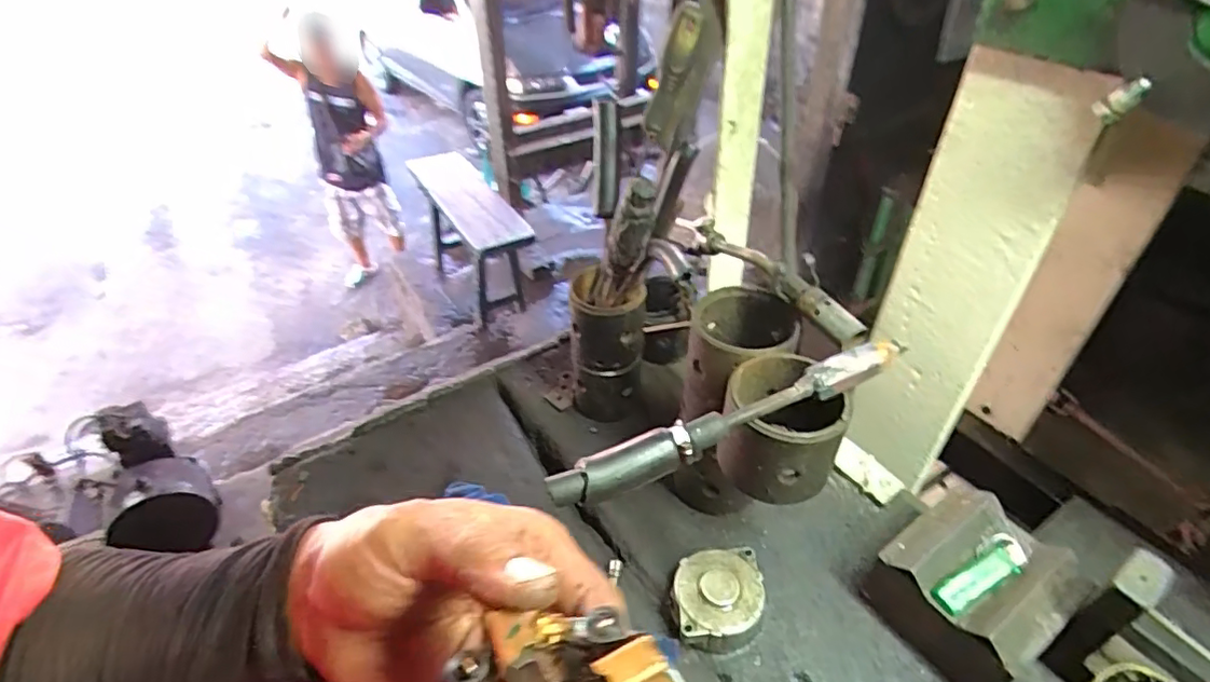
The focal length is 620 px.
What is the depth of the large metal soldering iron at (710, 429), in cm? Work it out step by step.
Opposite edges: (551, 498), (898, 354)
Physical size across the line of sight: about 25.8 cm
Size in pixels = sqrt((898 - 551)^2 + (498 - 354)^2) = 376 px
Depth = focal length * physical size / size in pixels = 620 * 25.8 / 376 = 42.5 cm
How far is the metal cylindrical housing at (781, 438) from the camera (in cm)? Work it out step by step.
Opposite edges: (783, 354), (783, 505)
Physical size across the line of sight: about 11.5 cm
Size in pixels = 505 - 354 = 151 px
Depth = focal length * physical size / size in pixels = 620 * 11.5 / 151 = 47.2 cm
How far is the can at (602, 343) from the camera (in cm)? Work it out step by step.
Opposite edges: (599, 265), (593, 419)
Physical size across the line of sight: about 17.6 cm
Size in pixels = sqrt((599 - 593)^2 + (419 - 265)^2) = 154 px
Depth = focal length * physical size / size in pixels = 620 * 17.6 / 154 = 70.9 cm
